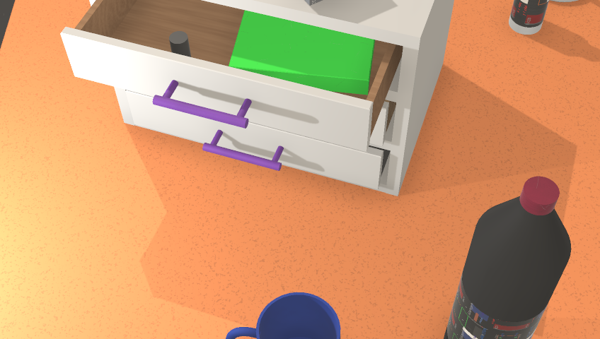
In this image, the depth of the bottle seen at (511, 267) is roughly 71.4 cm.
Comparing point (543, 284) and point (122, 98), the smaller distance from the camera belongs to point (543, 284).
The extra depth of point (540, 19) over point (388, 178) is 19.0 cm.
Of point (537, 8) and point (279, 169), the more remote from the camera is point (537, 8).
The camera sees point (594, 276) at a depth of 98.4 cm.
The distance of point (537, 8) from the bottle seen at (511, 267) is about 61.3 cm.
